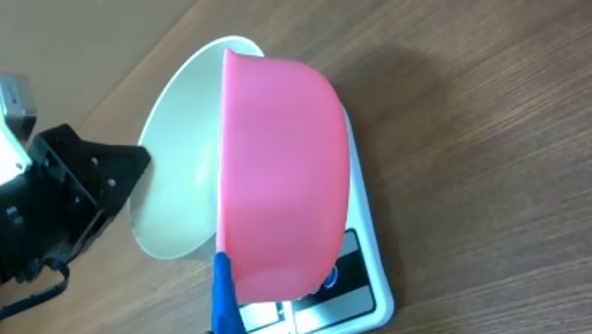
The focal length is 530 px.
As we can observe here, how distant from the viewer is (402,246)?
34.5 cm

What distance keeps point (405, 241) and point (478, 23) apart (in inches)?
5.96

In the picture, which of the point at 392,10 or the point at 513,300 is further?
the point at 392,10

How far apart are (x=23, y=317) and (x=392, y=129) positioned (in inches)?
26.88

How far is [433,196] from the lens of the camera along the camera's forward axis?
0.34 metres

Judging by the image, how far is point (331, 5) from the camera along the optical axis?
1.561 ft

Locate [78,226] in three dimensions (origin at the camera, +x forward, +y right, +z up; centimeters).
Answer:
(32.8, -14.2, -3.9)

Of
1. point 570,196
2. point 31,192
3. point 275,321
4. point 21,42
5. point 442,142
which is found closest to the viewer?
point 570,196

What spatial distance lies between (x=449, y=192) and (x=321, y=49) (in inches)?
7.56

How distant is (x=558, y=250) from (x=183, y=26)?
0.54 metres

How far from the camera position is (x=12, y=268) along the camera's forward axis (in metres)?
0.29

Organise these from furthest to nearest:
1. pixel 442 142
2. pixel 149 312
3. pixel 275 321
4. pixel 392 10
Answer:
1. pixel 149 312
2. pixel 392 10
3. pixel 275 321
4. pixel 442 142

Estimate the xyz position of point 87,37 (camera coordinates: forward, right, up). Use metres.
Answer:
(0.701, -0.289, 0.180)

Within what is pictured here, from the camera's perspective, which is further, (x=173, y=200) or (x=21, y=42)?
(x=21, y=42)

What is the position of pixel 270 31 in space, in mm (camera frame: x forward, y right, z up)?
(531, -27, 137)

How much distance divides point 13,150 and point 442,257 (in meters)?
0.28

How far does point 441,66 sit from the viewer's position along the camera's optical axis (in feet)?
1.21

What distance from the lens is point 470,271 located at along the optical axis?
30.8 cm

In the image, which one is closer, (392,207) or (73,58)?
(392,207)

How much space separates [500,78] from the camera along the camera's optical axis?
13.17 inches

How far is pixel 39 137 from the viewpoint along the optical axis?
1.031ft

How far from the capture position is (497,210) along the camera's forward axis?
30.9 cm

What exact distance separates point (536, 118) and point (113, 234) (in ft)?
1.65
